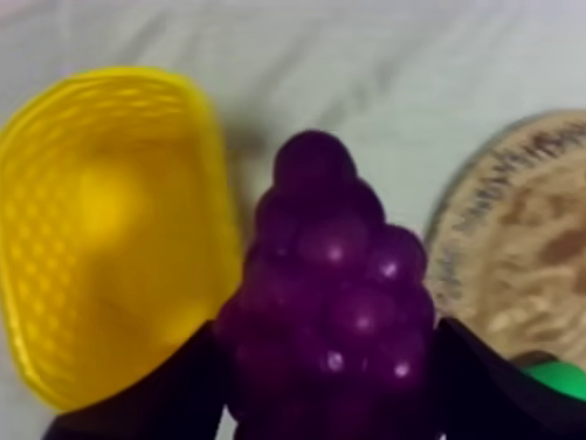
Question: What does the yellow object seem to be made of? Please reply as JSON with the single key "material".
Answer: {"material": "plastic"}

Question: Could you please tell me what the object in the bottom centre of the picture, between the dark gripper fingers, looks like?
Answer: A bunch of purple grapes

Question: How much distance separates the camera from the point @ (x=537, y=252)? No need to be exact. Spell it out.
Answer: thirty-five centimetres

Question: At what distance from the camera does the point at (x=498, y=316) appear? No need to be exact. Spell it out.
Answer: thirty-five centimetres

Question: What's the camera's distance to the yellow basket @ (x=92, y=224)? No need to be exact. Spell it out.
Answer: thirty-eight centimetres

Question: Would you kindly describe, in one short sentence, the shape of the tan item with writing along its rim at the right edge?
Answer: The part of it in view looks round, like a disc or plate.

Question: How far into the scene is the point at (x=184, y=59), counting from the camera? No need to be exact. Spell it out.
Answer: thirty-nine centimetres

